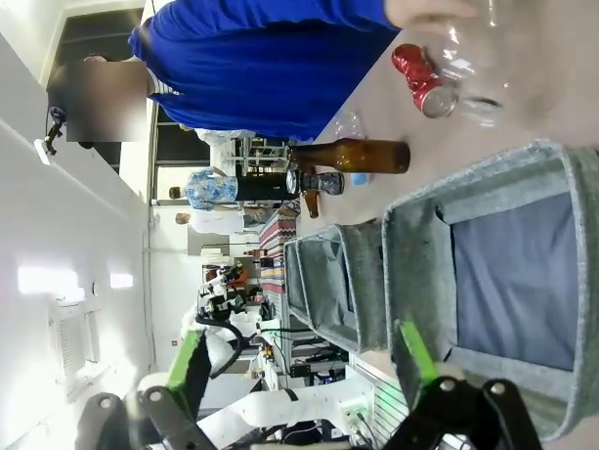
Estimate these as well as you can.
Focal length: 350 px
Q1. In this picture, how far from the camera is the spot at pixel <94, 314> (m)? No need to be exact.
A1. Roughly 3.07 m.

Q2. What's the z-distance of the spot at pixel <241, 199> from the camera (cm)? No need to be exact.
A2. 409 cm or so.

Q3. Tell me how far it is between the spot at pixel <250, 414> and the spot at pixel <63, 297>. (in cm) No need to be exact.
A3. The distance is about 249 cm.

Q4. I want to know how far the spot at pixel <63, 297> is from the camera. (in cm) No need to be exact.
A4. Maybe 249 cm.

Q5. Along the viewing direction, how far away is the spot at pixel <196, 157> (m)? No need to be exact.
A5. Roughly 5.19 m from the viewpoint.

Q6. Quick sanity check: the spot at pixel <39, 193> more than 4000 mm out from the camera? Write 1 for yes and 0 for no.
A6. 0

